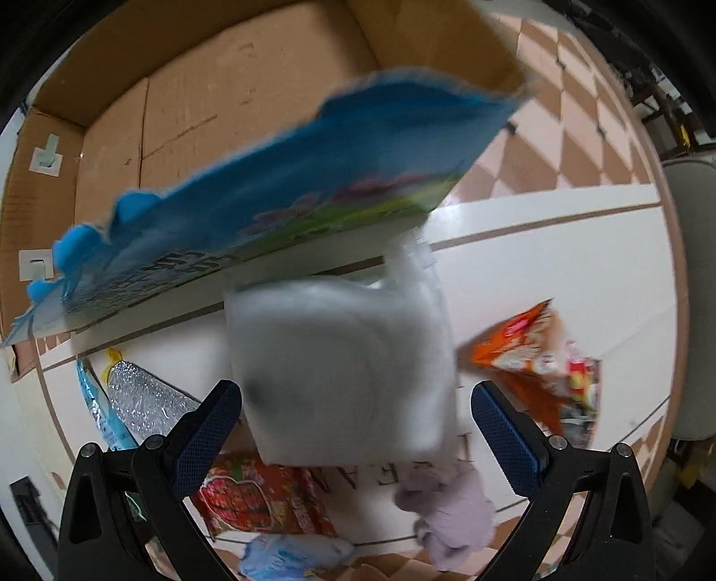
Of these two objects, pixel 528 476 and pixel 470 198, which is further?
pixel 470 198

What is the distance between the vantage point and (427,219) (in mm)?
187

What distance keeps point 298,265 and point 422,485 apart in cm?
20.8

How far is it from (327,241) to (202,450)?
0.153 metres

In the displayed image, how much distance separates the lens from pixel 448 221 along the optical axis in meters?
0.186

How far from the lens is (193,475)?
2.62 inches

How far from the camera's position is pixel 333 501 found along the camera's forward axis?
8.02 inches

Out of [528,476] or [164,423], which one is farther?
[164,423]

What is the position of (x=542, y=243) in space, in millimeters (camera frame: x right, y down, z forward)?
(151, -49, 184)

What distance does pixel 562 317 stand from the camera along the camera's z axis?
188 mm

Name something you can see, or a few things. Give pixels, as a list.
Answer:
- cardboard box (188,103)
- blurred white soft pack (344,371)

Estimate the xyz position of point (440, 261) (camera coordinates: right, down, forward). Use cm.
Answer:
(6.0, -3.0, 18.9)

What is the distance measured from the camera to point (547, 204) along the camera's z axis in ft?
0.593

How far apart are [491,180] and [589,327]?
0.532ft

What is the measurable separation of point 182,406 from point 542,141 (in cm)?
40.2

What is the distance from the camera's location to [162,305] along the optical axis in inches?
7.83

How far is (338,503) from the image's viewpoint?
20.4 cm

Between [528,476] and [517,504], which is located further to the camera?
[517,504]
